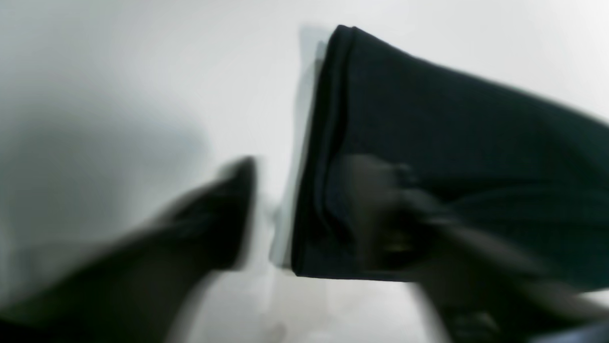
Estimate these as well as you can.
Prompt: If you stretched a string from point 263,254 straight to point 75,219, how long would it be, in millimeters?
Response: 115 millimeters

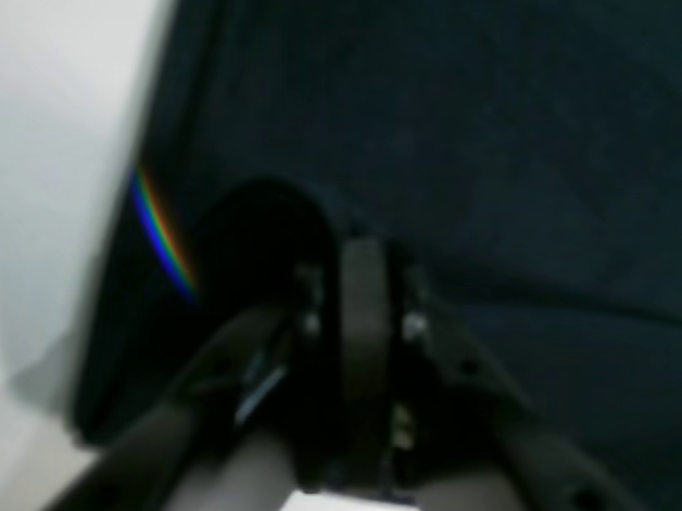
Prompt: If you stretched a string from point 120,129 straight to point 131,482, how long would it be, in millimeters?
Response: 131 millimeters

